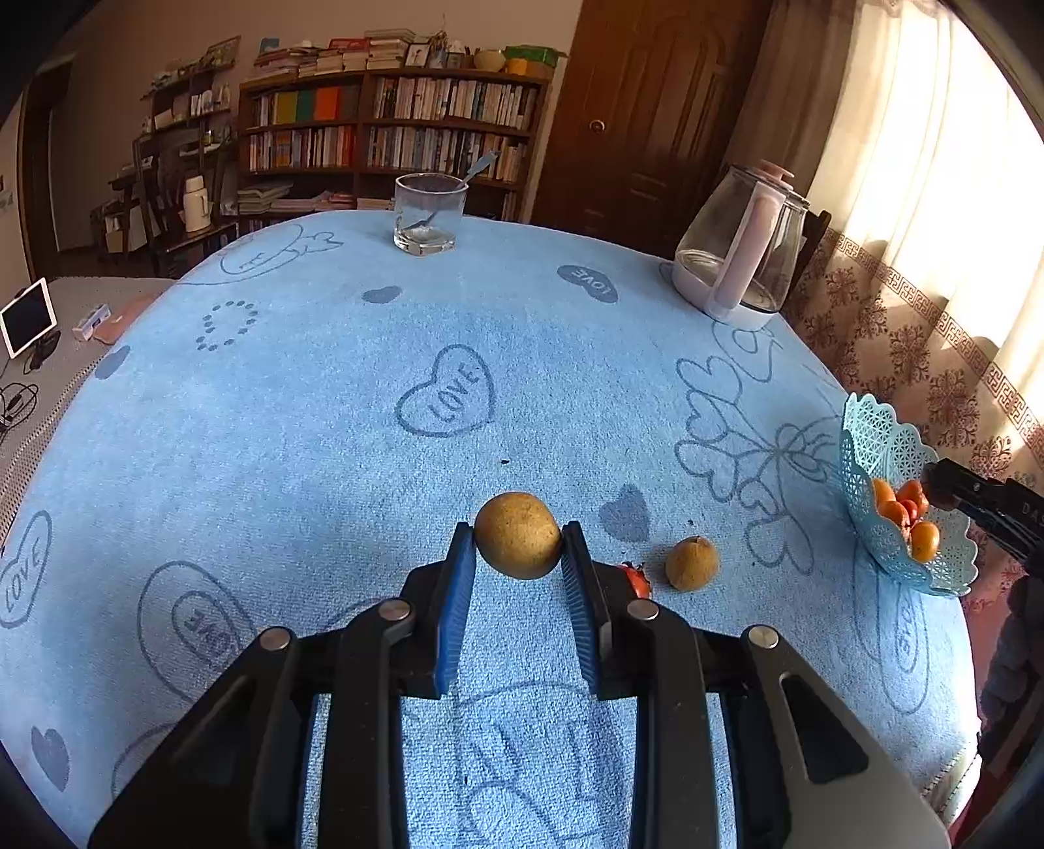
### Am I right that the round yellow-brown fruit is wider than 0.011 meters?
Yes.

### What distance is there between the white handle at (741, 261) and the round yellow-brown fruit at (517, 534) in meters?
0.367 meters.

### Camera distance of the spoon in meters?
0.317 meters.

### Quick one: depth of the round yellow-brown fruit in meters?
0.108 meters.

